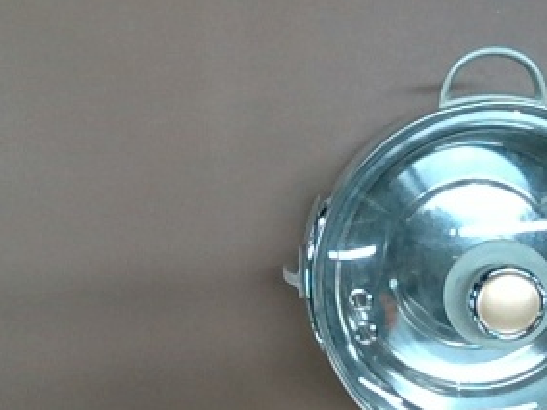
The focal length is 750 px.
**Estimate depth: the point at (185, 339).**
64.1 centimeters

**What's the additional depth of the point at (108, 25) compared with the point at (536, 283)?**
20.7 centimeters

**Estimate depth: the point at (18, 183).**
65.1 centimeters

**Estimate the distance from the camera to the point at (193, 212).**
63.3 centimeters

**From this vantage point, how far off is the point at (106, 212)?**
64.3 centimeters

**Distance from the point at (193, 212) to the point at (334, 52)?**
17.5 centimeters

**Please tell me the depth of the point at (334, 52) as seen from the camera.**
60.8 centimeters

